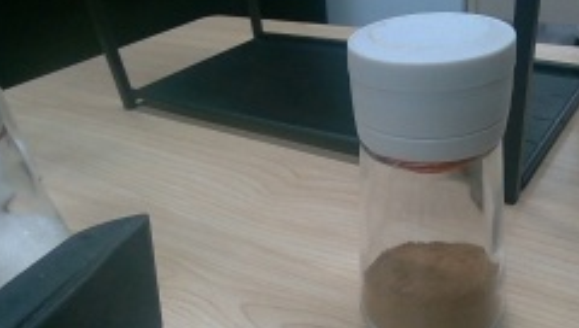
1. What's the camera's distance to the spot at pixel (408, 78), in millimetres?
171 millimetres
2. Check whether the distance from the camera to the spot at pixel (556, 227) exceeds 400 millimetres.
no
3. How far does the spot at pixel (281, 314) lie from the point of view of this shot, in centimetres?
28.1 centimetres
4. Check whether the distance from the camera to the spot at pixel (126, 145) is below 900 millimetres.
yes
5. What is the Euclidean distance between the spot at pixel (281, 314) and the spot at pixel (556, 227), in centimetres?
17.6 centimetres
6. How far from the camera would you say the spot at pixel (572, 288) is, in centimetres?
26.0 centimetres
